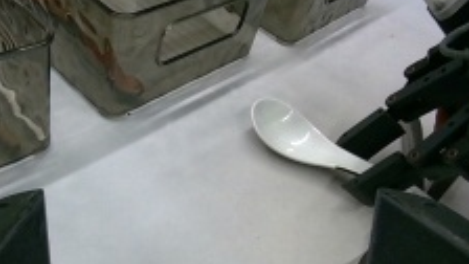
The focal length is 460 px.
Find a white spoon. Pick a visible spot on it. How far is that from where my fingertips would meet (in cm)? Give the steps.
Where the fingertips would meet: pixel (212, 215), depth ≈ 11.4 cm
White spoon: pixel (285, 130), depth ≈ 30.5 cm
Forward = object depth - fingertip depth = 30.5 - 11.4 = 19.1 cm
Right of the fingertips ≈ 6.6 cm
Down from the fingertips ≈ -4.4 cm
Total distance = sqrt(forward^2 + right^2 + down^2) = sqrt(19.1^2 + 6.6^2 + (-4.4)^2) = 20.7 cm
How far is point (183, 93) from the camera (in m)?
0.329
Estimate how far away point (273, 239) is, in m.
0.262
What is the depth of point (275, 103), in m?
0.313
